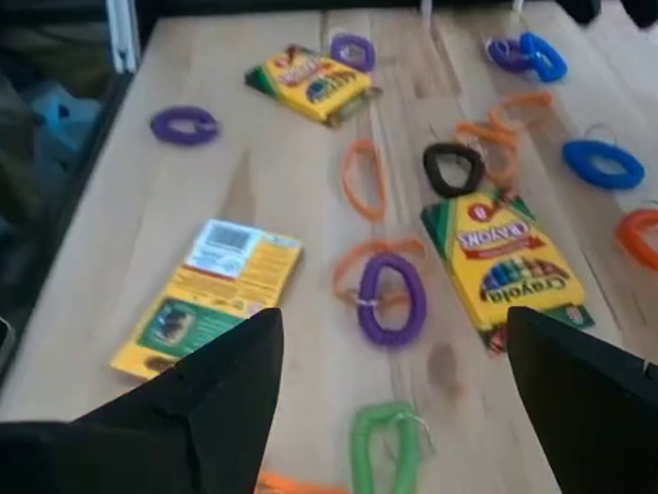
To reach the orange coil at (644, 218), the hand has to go right.
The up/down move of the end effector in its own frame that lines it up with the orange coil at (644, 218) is 41 millimetres down.
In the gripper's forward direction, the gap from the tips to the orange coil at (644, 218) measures 214 millimetres.
